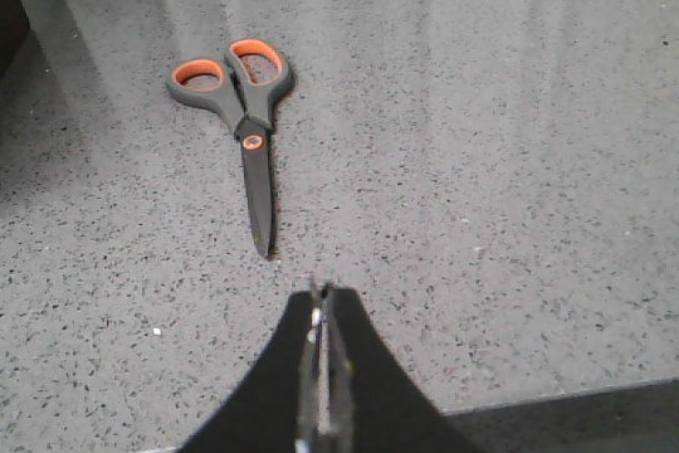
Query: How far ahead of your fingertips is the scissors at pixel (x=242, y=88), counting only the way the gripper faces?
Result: Looks like 290 millimetres.
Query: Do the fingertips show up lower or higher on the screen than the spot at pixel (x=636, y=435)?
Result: The fingertips are higher in the photo.
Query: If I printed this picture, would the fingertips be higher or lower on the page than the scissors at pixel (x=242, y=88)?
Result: The fingertips are lower in the picture.
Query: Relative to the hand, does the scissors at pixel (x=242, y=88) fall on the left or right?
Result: Left for the scissors at pixel (x=242, y=88).
